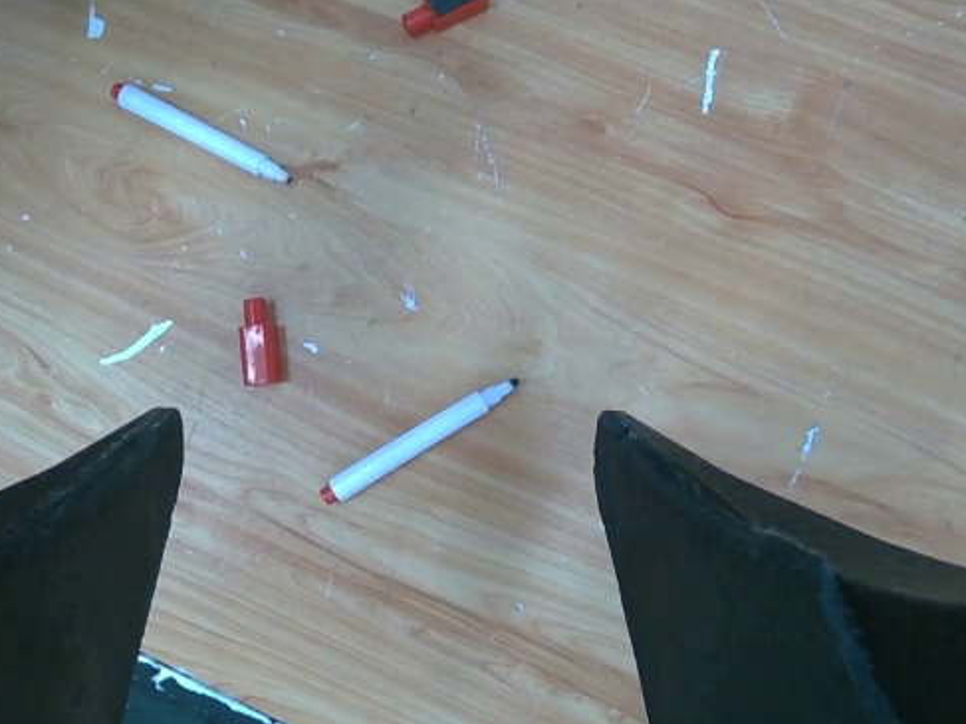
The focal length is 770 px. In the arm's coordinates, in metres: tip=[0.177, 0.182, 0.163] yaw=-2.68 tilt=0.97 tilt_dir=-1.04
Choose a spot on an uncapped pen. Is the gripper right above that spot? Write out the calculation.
Uncapped pen: pixel (419, 441)
Spot straight below the gripper: (410, 417)
Offset right in the picture: about 0.004 m
Offset up in the picture: about -0.010 m
Picture right, in the arm's axes = (cos(yaw), sin(yaw)) = (cos(-2.68), sin(-2.68)) = (-0.895, -0.445)
Picture up, in the arm's axes = (-sin(yaw), cos(yaw)) = (0.445, -0.895)
Move = offset right * picture right + offset up * picture up = 0.004 * (-0.895, -0.445) + (-0.010) * (0.445, -0.895) = (-0.008, 0.007) m
New position = tip + move = (0.177, 0.182) + (-0.008, 0.007) = (0.169, 0.189) m
Distance to move = sqrt((-0.008)^2 + 0.007^2) = 0.011 m
Lined up (within 0.02 m)? 0.011 < 0.02, so yes
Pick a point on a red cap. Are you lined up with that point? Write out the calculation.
Red cap: pixel (256, 342)
Spot straight below the gripper: (410, 417)
Offset right in the picture: about -0.059 m
Offset up in the picture: about 0.028 m
Picture right, in the arm's axes = (cos(yaw), sin(yaw)) = (cos(-2.68), sin(-2.68)) = (-0.895, -0.445)
Picture up, in the arm's axes = (-sin(yaw), cos(yaw)) = (0.445, -0.895)
Move = offset right * picture right + offset up * picture up = -0.059 * (-0.895, -0.445) + 0.028 * (0.445, -0.895) = (0.065, 0.001) m
New position = tip + move = (0.177, 0.182) + (0.065, 0.001) = (0.242, 0.183) m
Distance to move = sqrt(0.065^2 + 0.001^2) = 0.065 m
Lined up (within 0.02 m)? 0.065 >= 0.02, so no
